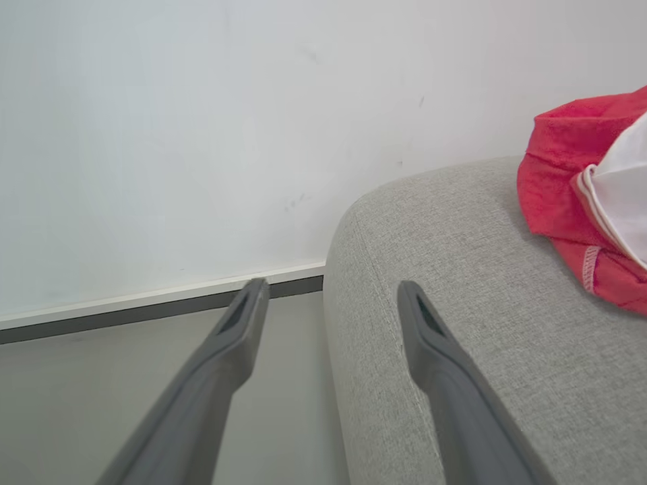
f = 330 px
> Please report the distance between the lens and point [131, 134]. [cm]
49.8 centimeters
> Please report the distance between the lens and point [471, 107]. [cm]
53.2 centimeters
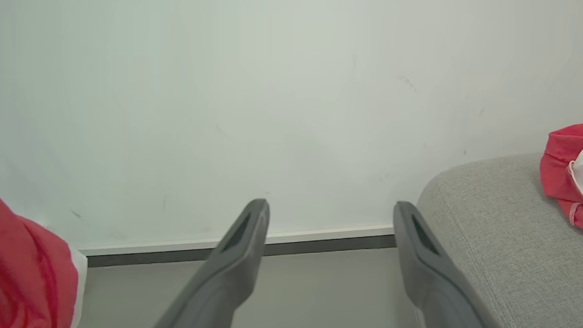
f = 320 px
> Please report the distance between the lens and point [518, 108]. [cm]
62.4 centimeters
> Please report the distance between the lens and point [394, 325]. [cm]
59.6 centimeters
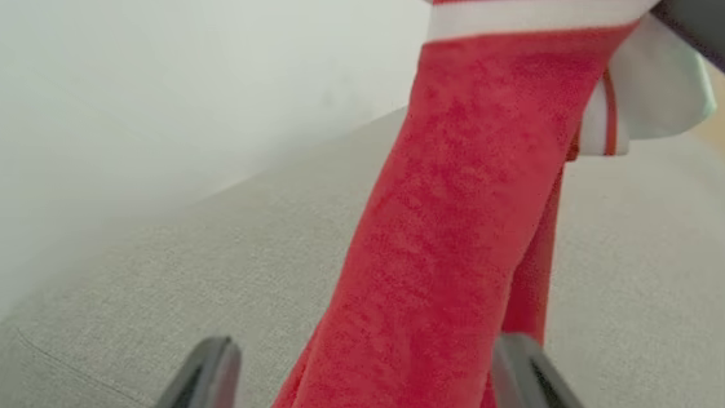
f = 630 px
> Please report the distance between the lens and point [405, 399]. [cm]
15.2 centimeters
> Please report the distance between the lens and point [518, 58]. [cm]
16.8 centimeters
